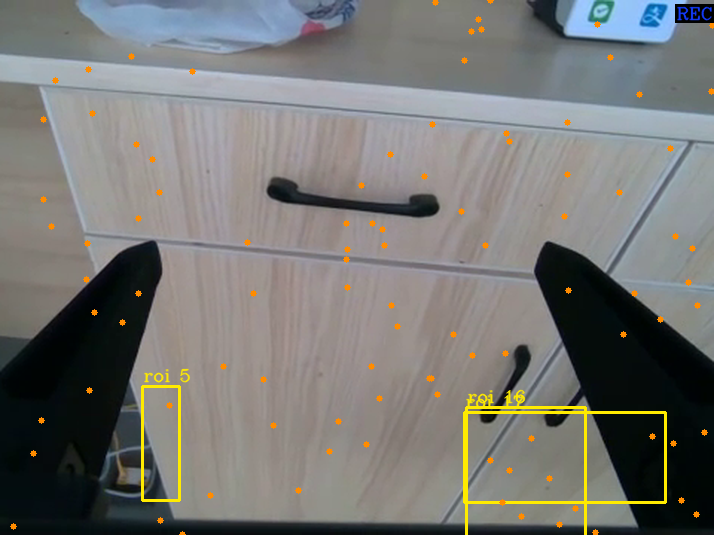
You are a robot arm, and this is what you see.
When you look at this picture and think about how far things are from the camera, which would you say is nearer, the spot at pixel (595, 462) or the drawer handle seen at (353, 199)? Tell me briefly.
The closer one is the drawer handle seen at (353, 199).
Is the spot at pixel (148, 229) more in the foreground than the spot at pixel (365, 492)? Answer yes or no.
Yes.
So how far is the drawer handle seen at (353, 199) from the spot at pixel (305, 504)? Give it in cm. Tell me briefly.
The distance is about 58.2 cm.
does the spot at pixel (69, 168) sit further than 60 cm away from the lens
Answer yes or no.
No.
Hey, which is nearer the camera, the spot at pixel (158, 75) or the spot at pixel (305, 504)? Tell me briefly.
Going with the spot at pixel (158, 75).
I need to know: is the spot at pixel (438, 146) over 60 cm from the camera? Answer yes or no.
No.
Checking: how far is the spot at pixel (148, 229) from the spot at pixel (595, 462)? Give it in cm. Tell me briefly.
I get 65.2 cm.
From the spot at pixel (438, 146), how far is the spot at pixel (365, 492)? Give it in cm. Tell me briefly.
56.7 cm or so.
